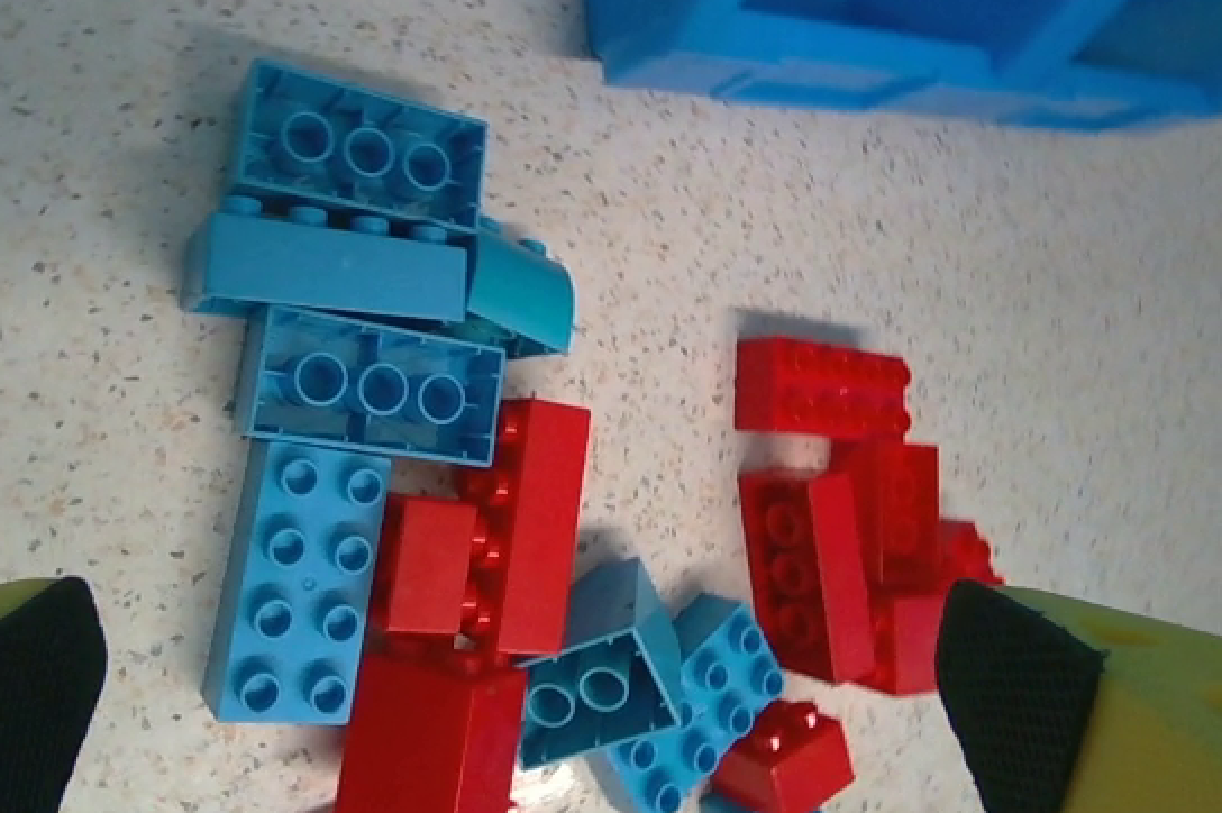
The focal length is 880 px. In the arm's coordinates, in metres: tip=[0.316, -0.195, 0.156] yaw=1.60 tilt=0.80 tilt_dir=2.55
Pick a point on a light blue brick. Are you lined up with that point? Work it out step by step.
Light blue brick: at (650, 773)
Spot straight below the gripper: (243, 524)
Gap right in the picture ≈ 0.115 m
Gap up in the picture ≈ -0.074 m
Picture right, in the arm's axes = (cos(yaw), sin(yaw)) = (cos(1.60), sin(1.60)) = (-0.029, 1.000)
Picture up, in the arm's axes = (-sin(yaw), cos(yaw)) = (-1.000, -0.029)
Move = gap right · picture right + gap up · picture up = 0.115 · (-0.029, 1.000) + (-0.074) · (-1.000, -0.029) = (0.071, 0.117) m
Target = tip + move = (0.316, -0.195) + (0.071, 0.117) = (0.387, -0.078) m
Length of the move = √(0.071² + 0.117²) = 0.137 m
Lined up (within 0.02 m)? 0.137 ≥ 0.02, so no
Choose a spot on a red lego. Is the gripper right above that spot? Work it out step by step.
Red lego: at (789, 766)
Spot straight below the gripper: (243, 524)
Gap right in the picture ≈ 0.157 m
Gap up in the picture ≈ -0.077 m
Picture right, in the arm's axes = (cos(yaw), sin(yaw)) = (cos(1.60), sin(1.60)) = (-0.029, 1.000)
Picture up, in the arm's axes = (-sin(yaw), cos(yaw)) = (-1.000, -0.029)
Move = gap right · picture right + gap up · picture up = 0.157 · (-0.029, 1.000) + (-0.077) · (-1.000, -0.029) = (0.072, 0.159) m
Target = tip + move = (0.316, -0.195) + (0.072, 0.159) = (0.388, -0.036) m
Length of the move = √(0.072² + 0.159²) = 0.175 m
Lined up (within 0.02 m)? 0.175 ≥ 0.02, so no
